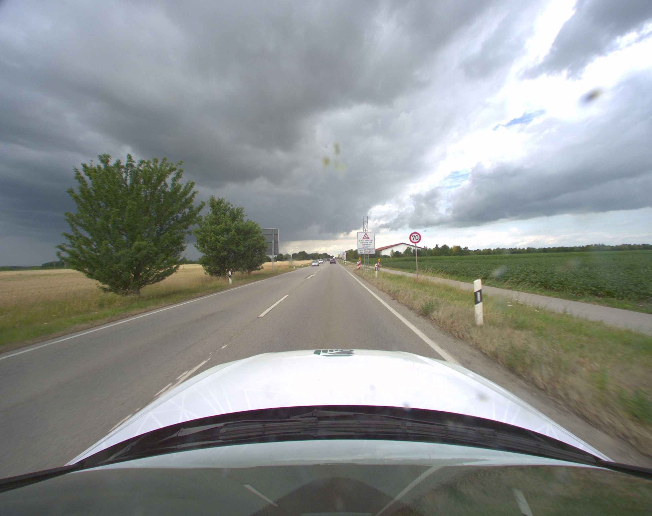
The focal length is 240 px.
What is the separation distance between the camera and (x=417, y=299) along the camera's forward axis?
741cm

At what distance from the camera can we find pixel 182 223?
38.3ft

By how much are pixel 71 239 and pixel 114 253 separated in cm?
254

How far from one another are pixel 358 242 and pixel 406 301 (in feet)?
67.2

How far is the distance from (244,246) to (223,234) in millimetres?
2043

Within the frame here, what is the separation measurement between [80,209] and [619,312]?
19.7m

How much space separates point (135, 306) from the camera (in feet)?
29.5

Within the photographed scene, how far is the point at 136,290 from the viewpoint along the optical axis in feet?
37.1

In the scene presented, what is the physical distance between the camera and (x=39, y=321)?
25.7 feet

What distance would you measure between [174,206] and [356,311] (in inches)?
384

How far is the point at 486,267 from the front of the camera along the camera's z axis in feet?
59.8

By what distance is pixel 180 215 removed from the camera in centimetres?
1200

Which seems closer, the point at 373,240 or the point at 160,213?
the point at 160,213

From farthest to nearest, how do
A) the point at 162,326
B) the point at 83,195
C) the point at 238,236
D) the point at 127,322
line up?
the point at 238,236 > the point at 83,195 > the point at 127,322 > the point at 162,326

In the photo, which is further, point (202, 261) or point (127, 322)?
point (202, 261)

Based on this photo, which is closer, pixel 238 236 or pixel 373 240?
pixel 238 236

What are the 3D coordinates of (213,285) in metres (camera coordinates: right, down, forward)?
(-7.82, 1.88, 16.28)

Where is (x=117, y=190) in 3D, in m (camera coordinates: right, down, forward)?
(-8.41, -2.56, 9.63)

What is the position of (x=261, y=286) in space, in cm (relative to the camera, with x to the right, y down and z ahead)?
(-410, 177, 1455)

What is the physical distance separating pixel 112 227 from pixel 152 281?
9.15 ft

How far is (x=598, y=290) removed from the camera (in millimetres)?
9182

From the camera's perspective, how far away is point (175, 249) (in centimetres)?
1236

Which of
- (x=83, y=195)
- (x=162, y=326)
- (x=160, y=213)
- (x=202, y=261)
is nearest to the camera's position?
(x=162, y=326)
